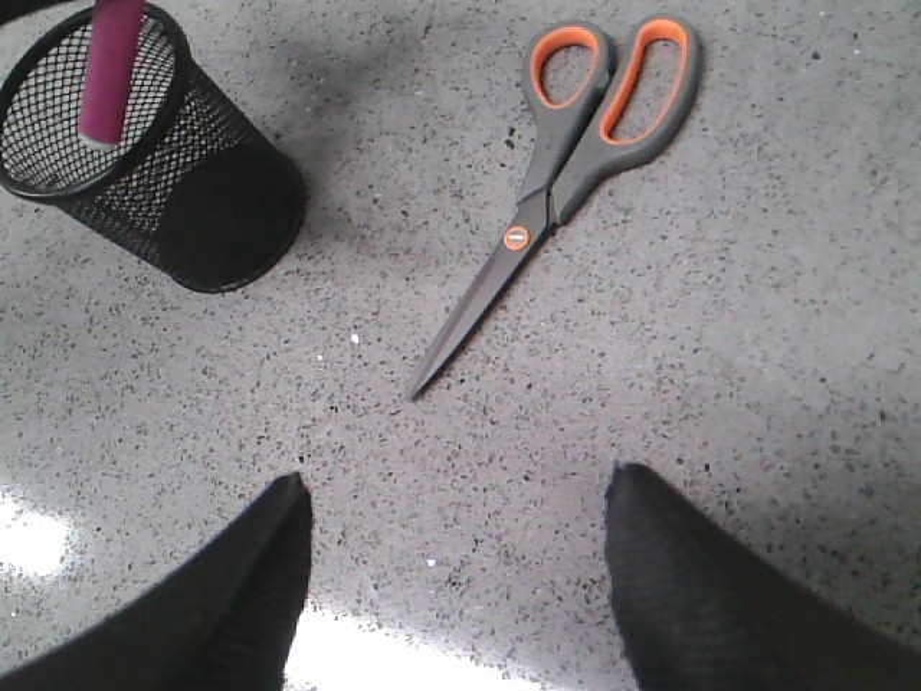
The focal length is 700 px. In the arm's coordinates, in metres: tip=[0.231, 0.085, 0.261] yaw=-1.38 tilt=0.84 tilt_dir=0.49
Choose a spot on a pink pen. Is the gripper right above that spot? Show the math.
Pink pen: at (120, 35)
Where the gripper would land: (604, 586)
Error right in the picture ≈ -0.103 m
Error up in the picture ≈ 0.148 m
Picture right, in the arm's axes = (cos(yaw), sin(yaw)) = (cos(-1.38), sin(-1.38)) = (0.190, -0.982)
Picture up, in the arm's axes = (-sin(yaw), cos(yaw)) = (0.982, 0.190)
Move = error right × picture right + error up × picture up = -0.103 × (0.190, -0.982) + 0.148 × (0.982, 0.190) = (0.126, 0.129) m
New position = tip + move = (0.231, 0.085) + (0.126, 0.129) = (0.357, 0.214) m
Distance to move = √(0.126² + 0.129²) = 0.180 m
Lined up (within 0.02 m)? 0.180 ≥ 0.02, so no
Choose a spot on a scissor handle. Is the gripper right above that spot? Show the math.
Scissor handle: at (599, 157)
Where the gripper would land: (604, 586)
Error right in the picture ≈ 0.019 m
Error up in the picture ≈ 0.163 m
Picture right, in the arm's axes = (cos(yaw), sin(yaw)) = (cos(-1.38), sin(-1.38)) = (0.190, -0.982)
Picture up, in the arm's axes = (-sin(yaw), cos(yaw)) = (0.982, 0.190)
Move = error right × picture right + error up × picture up = 0.019 × (0.190, -0.982) + 0.163 × (0.982, 0.190) = (0.164, 0.012) m
New position = tip + move = (0.231, 0.085) + (0.164, 0.012) = (0.395, 0.097) m
Distance to move = √(0.164² + 0.012²) = 0.164 m
Lined up (within 0.02 m)? 0.164 ≥ 0.02, so no
